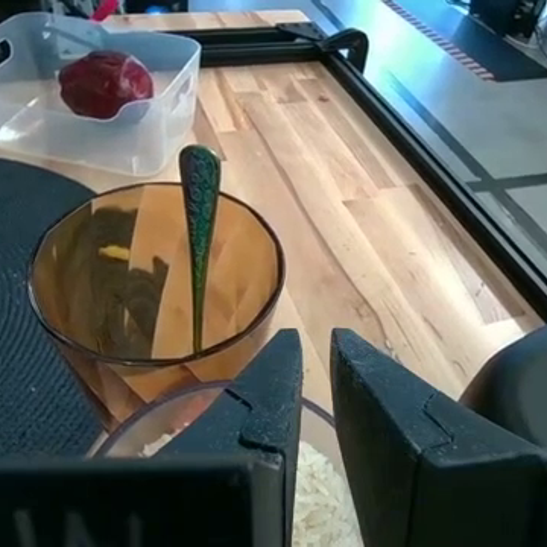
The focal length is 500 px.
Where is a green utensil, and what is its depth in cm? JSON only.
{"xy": [201, 205], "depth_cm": 20.5}
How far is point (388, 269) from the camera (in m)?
0.409
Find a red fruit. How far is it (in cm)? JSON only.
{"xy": [102, 82], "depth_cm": 46.1}
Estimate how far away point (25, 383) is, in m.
0.309
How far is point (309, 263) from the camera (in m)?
0.407
